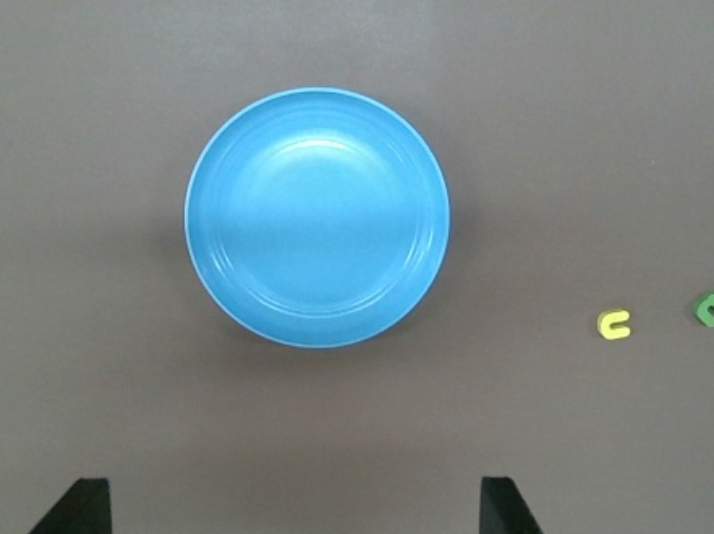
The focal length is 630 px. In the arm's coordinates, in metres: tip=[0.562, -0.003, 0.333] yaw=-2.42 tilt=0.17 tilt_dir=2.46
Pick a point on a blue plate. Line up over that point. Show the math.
Blue plate: pixel (318, 216)
Going straight down, the gripper lands at: (310, 226)
Offset right in the picture ≈ 0.007 m
Offset up in the picture ≈ 0.008 m
Picture right, in the arm's axes = (cos(yaw), sin(yaw)) = (cos(-2.42), sin(-2.42)) = (-0.751, -0.661)
Picture up, in the arm's axes = (-sin(yaw), cos(yaw)) = (0.661, -0.751)
Move = offset right × picture right + offset up × picture up = 0.007 × (-0.751, -0.661) + 0.008 × (0.661, -0.751) = (0.000, -0.011) m
New position = tip + move = (0.562, -0.003) + (0.000, -0.011) = (0.562, -0.014) m
Distance to move = √(0.000² + (-0.011)²) = 0.011 m
Lined up before the move (within 0.02 m)? 0.011 < 0.02, so yes
